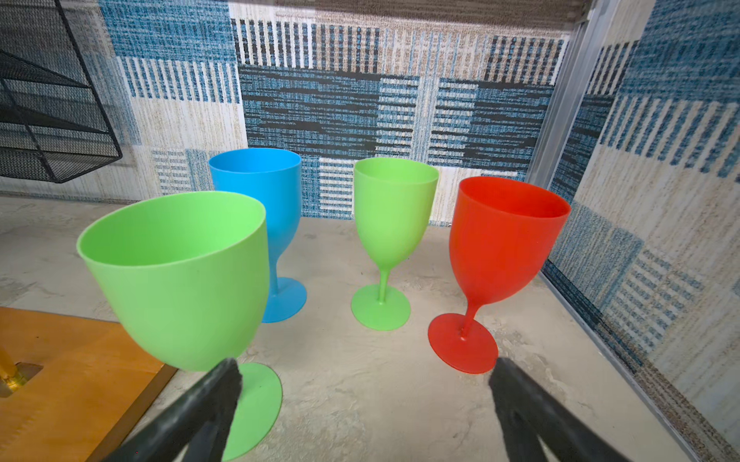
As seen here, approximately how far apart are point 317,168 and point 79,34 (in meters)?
0.45

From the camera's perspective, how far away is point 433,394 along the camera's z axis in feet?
0.79

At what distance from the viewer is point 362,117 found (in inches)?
19.22

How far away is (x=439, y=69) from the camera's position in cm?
44.8

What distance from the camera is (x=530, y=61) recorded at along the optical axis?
17.13 inches

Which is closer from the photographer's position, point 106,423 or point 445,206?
point 106,423

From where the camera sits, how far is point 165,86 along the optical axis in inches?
18.79

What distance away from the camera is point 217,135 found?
1.680 feet

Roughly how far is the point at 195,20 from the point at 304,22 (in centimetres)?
18.1

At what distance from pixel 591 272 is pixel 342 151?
453mm

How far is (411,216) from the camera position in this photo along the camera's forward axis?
23.6 cm

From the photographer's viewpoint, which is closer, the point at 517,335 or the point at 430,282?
the point at 517,335

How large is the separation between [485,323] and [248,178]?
0.997ft

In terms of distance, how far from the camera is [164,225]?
6.59 inches

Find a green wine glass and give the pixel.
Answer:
(176,280)

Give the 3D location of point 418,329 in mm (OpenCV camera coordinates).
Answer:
(61, 111, 304)

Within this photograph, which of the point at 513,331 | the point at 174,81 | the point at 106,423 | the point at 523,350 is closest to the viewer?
the point at 106,423

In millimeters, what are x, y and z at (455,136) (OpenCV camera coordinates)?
(171, -163, 495)
